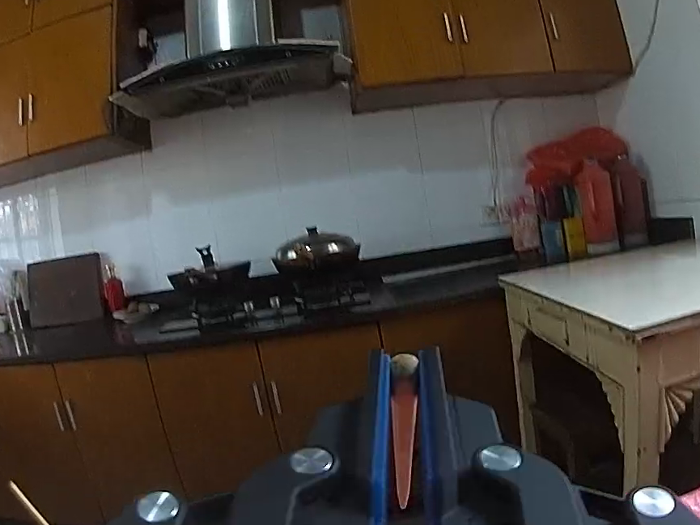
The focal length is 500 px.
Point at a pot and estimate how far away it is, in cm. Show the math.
Position in the image: (308, 252)
Edge pixels: (275, 254), (356, 242)
Span in pixels = √((356 - 275)² + (254 - 242)²) = 82 px
True span ≈ 28.3 cm
Depth = focal length × true span / span in pixels = 500 × 28.3 / 82 = 172.6 cm
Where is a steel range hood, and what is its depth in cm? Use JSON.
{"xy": [236, 63], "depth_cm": 153.2}
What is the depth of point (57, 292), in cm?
179.8
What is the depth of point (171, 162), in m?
1.932
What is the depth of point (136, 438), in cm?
139.5
